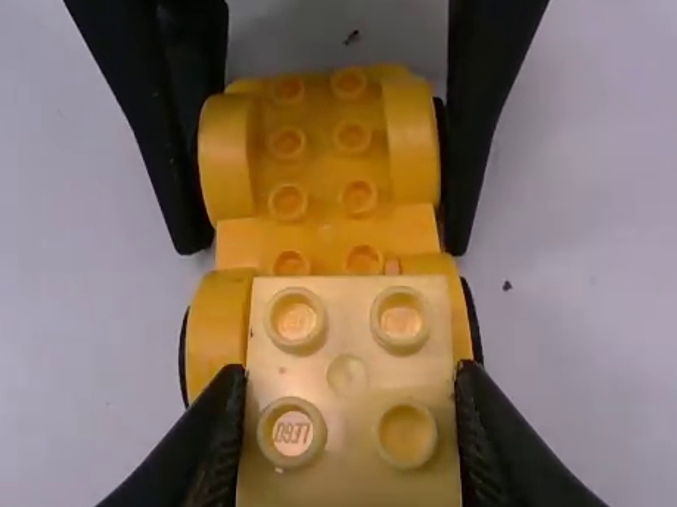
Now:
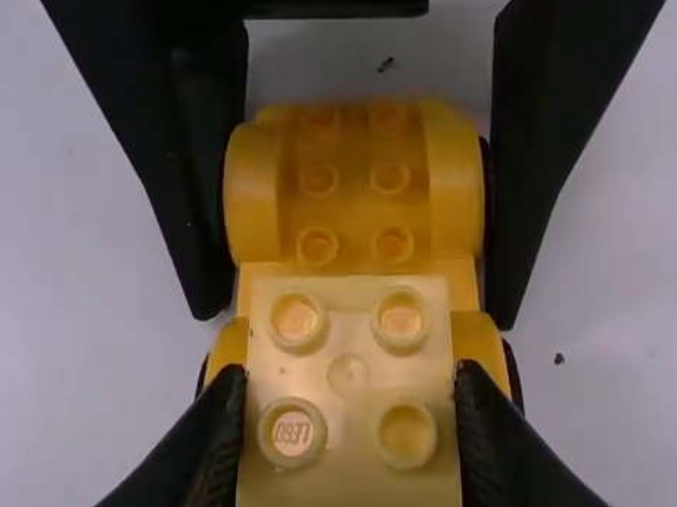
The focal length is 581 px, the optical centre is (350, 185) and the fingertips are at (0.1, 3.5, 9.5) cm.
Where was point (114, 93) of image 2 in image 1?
[106, 42]
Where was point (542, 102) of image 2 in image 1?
[468, 35]
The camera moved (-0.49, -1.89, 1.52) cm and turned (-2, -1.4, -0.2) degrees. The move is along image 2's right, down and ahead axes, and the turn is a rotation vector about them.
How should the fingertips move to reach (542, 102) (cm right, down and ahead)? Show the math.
Same point in image 1: (468, 35)
Lens distortion: small
With the camera's turn undone = (468, 35) rotated by (2, 1.4, 0.2) degrees = (485, 13)
Disparity in y = 13 − 102 = -89 px
Pixels from centre = 13 − 185 = -172 px
Depth = (focal length × move down − pixels from centre × move ahead) ÷ disparity = (581 × (-1.89) − (-172) × 1.52) ÷ (-89) = (-1098.09 − (-261.44)) ÷ (-89) = -836.65 ÷ (-89) = 9.4 cm
Right of the camera = (x − centre x) × depth ÷ focal length = (542 − 350) × 9.4 ÷ 581 = 3.1 cm
Down from the camera = (y − centre y) × depth ÷ focal length = (102 − 185) × 9.4 ÷ 581 = -1.3 cm
From the fingertips = (right, down, depth) − fingertips = (3.1, -1.3, 9.4) − (0.1, 3.5, 9.5) = (3.0, -4.8, -0.1) cm
Between the fingers? no
